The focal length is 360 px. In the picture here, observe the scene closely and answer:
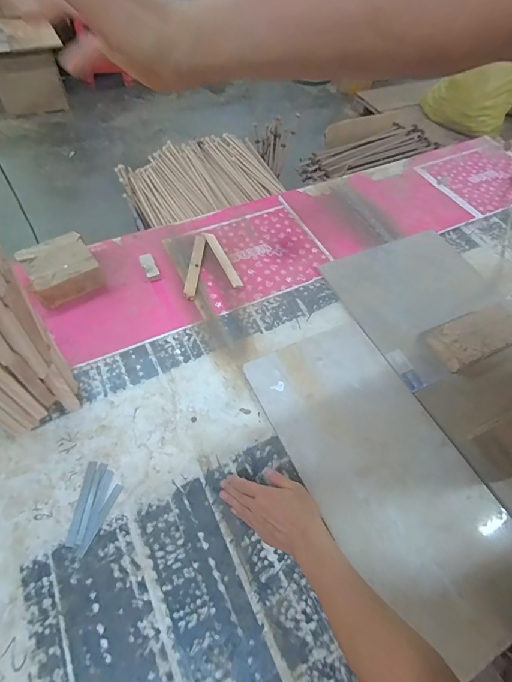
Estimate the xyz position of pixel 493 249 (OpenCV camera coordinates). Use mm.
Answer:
(683, -264, 1020)

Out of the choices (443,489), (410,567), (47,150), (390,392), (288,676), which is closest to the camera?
(288,676)

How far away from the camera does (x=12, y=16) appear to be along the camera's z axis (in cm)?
193.8

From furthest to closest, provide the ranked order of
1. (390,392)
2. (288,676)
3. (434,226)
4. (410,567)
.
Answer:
(434,226) → (390,392) → (410,567) → (288,676)

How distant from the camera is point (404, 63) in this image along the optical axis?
248 millimetres

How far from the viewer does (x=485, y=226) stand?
1.07m

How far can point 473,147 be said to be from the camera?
1287 mm

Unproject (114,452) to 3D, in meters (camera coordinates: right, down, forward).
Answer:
(-0.263, 0.207, 0.661)

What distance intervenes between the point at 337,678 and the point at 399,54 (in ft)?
2.38

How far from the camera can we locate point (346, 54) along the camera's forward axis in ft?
0.80

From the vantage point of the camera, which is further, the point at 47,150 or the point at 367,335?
the point at 47,150

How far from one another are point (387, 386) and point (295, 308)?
0.927ft

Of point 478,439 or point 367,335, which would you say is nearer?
point 478,439

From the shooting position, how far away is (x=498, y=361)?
0.79 metres

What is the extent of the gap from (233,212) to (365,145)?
2.771 feet

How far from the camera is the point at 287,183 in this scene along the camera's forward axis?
1596mm

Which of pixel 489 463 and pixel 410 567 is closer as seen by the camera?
pixel 410 567

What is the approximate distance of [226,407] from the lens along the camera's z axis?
28.48 inches

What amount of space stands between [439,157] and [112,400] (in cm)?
133.6

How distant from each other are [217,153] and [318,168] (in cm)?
45.1

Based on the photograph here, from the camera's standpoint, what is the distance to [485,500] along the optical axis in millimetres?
640

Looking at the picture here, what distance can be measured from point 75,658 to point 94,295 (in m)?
0.68

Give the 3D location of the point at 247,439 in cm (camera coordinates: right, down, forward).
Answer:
(-1.7, 19.2, 69.1)
